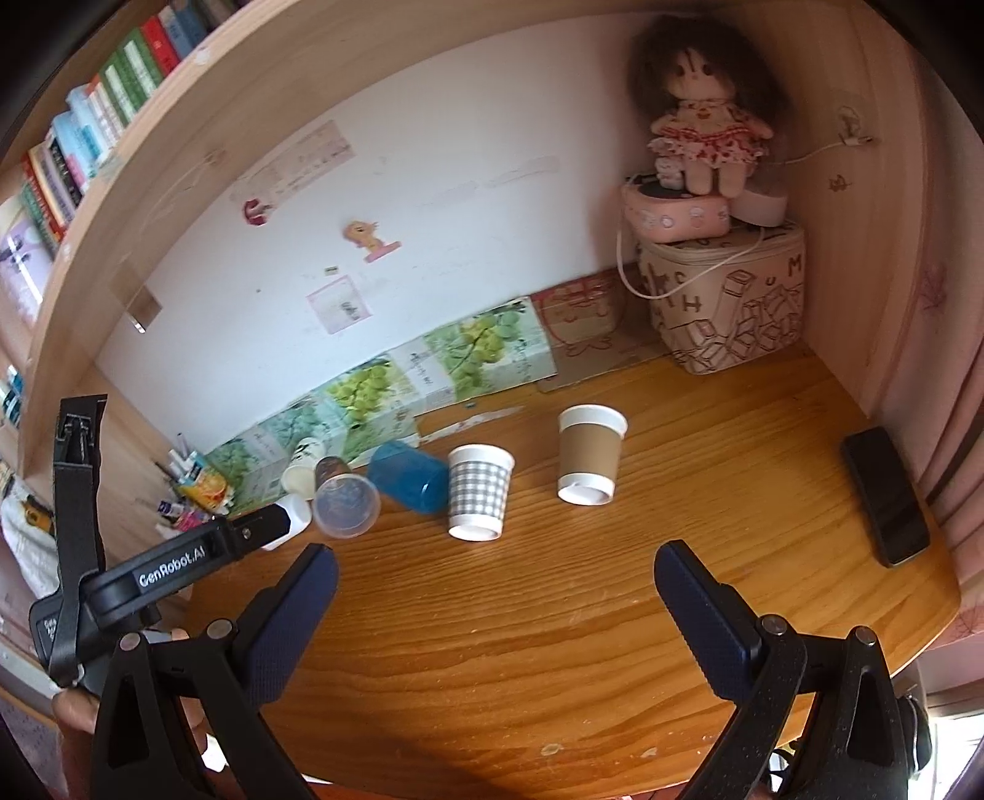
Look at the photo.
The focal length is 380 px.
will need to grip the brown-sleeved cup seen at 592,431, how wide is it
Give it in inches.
~2.3 in
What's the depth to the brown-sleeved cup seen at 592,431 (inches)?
~14.1 in
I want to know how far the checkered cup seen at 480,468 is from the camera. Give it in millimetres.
~387 mm
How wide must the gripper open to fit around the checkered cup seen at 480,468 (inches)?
~2.3 in
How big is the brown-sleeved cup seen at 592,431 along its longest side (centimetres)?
~10.0 cm
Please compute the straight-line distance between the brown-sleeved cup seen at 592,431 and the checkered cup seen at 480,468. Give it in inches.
~4.7 in
